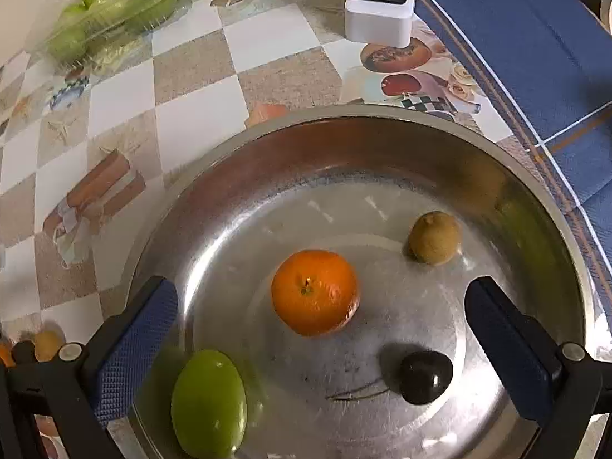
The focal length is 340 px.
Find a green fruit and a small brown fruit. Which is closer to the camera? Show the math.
Green fruit: at (207, 403), depth ~ 12.2 cm
Small brown fruit: at (435, 237), depth ~ 15.2 cm
Compare the depths: 12.2 < 15.2
Closer: green fruit
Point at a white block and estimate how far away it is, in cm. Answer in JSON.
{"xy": [378, 22], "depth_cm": 21.4}
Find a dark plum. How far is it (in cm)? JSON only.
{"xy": [426, 375], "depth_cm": 12.6}
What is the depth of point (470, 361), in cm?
14.2
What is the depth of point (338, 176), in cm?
18.5
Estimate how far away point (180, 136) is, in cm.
21.4
